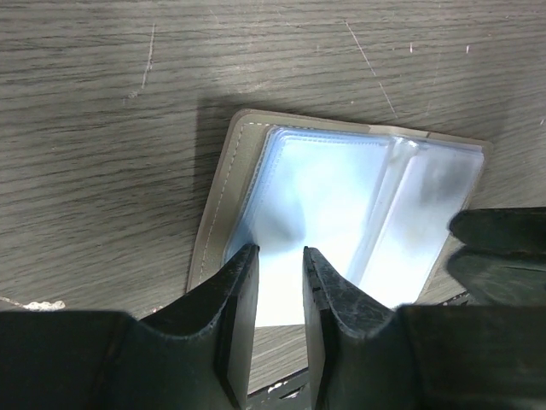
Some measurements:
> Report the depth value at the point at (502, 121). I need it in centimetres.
19.6 cm from the camera.
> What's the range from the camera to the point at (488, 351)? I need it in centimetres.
3.1 cm.
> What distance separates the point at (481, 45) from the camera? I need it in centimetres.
It's roughly 16.3 cm from the lens.
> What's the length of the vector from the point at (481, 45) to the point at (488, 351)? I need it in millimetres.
~174 mm
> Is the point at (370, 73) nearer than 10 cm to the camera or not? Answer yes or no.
no
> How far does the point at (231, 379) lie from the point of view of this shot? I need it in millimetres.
I'd say 75 mm.
